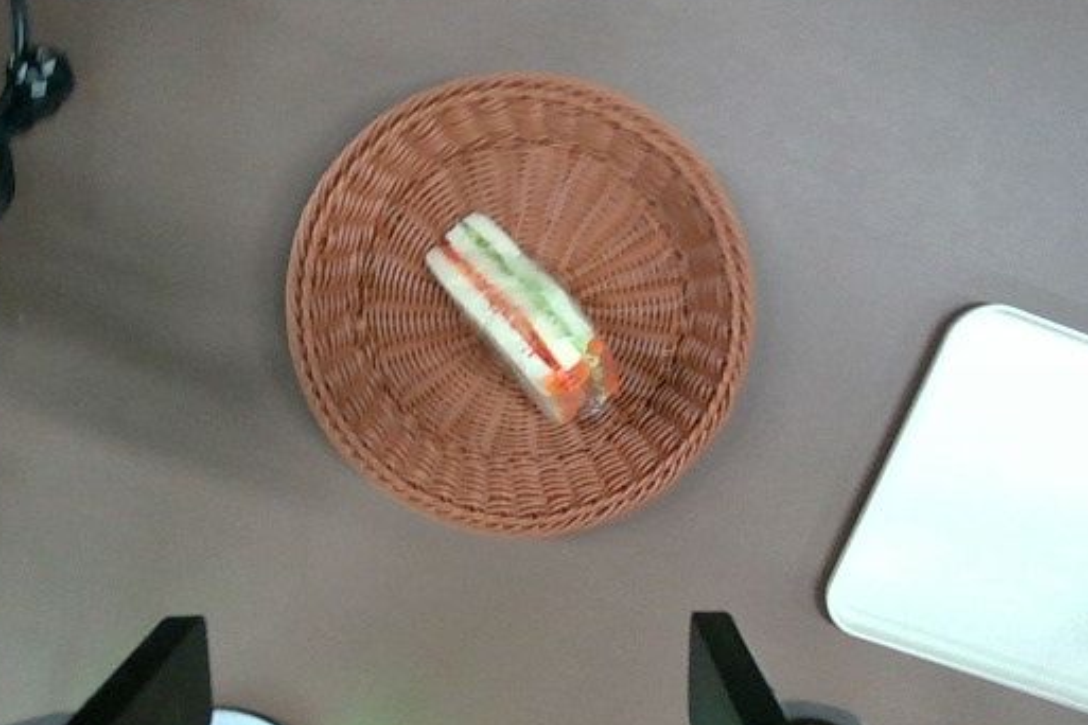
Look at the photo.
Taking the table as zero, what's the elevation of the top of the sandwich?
Its top is 13.4 cm up.

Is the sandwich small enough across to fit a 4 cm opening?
no

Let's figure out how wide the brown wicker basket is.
Probably around 28.9 cm.

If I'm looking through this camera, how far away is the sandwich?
About 47.1 cm from the camera.

